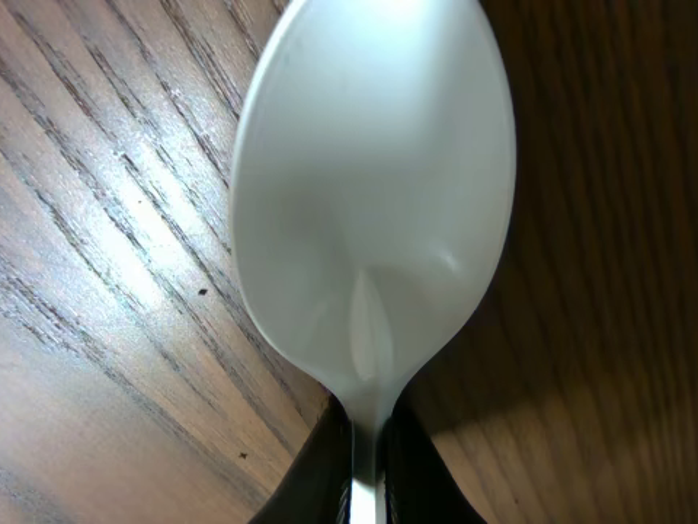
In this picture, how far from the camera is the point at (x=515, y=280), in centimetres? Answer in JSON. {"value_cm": 7.9}
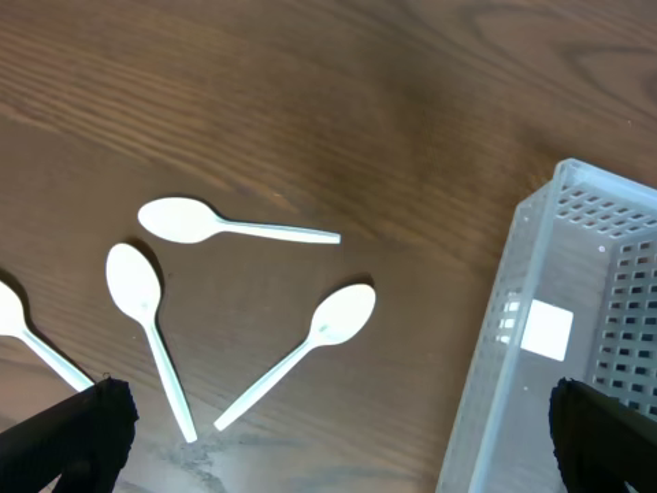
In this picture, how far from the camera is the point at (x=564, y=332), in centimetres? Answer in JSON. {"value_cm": 39.2}
